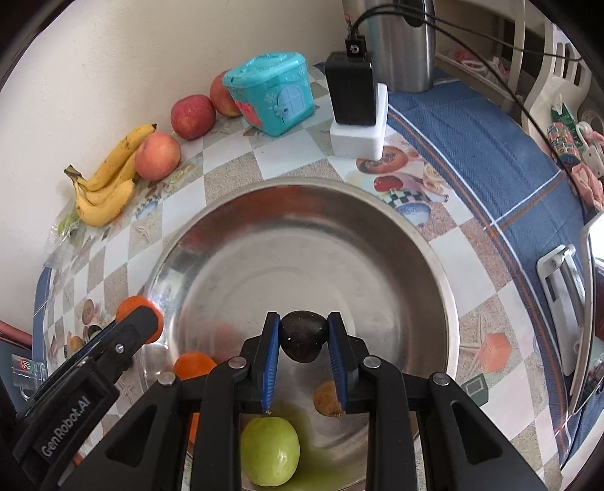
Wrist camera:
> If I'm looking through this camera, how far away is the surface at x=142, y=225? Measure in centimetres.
25.4 cm
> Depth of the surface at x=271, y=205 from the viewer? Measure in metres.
0.183 m
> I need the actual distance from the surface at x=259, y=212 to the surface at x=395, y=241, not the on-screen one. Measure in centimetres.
11.0 cm
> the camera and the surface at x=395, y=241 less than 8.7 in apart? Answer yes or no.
yes
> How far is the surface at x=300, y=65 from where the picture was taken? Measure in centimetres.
18.1 cm
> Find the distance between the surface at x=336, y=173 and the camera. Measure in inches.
8.1 in
